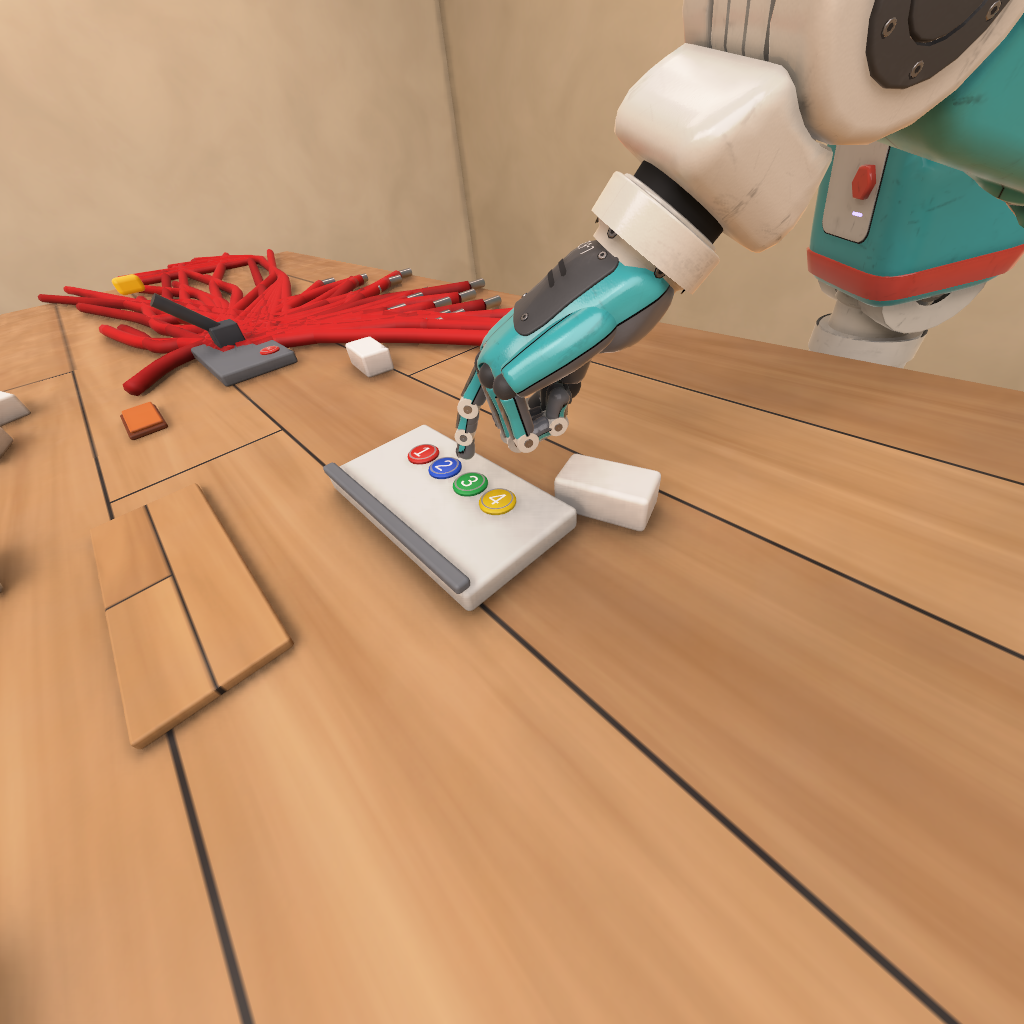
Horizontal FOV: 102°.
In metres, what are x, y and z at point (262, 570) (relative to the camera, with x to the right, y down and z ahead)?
(-0.131, 0.031, 0.217)

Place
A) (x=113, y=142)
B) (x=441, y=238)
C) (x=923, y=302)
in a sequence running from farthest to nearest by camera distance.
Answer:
(x=441, y=238) > (x=113, y=142) > (x=923, y=302)

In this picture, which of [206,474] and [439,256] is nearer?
[206,474]

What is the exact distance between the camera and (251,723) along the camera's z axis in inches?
6.20

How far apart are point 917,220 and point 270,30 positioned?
7.884ft

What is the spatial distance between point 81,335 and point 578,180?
2012 millimetres

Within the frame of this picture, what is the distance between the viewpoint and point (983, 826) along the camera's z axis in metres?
0.116

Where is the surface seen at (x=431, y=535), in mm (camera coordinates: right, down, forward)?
(-40, 12, 205)

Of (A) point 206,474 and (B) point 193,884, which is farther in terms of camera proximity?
(A) point 206,474

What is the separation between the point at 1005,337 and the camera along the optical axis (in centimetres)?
120.7

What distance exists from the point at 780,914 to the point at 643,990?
0.040 m

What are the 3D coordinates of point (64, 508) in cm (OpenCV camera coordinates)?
(-30.1, -0.2, 27.8)

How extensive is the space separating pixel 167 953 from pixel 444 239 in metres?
2.916

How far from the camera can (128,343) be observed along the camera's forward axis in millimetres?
531

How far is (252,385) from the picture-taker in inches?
16.06

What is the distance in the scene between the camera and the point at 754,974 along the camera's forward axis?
100mm

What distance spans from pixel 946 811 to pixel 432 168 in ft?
9.560

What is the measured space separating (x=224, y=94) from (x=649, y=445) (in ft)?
7.820

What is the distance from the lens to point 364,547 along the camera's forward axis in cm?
22.3

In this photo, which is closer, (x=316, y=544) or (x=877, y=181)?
(x=316, y=544)

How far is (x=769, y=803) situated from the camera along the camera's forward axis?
0.125 m

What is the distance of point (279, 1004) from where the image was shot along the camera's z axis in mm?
104

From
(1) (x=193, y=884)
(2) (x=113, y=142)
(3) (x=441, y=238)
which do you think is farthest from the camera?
(3) (x=441, y=238)
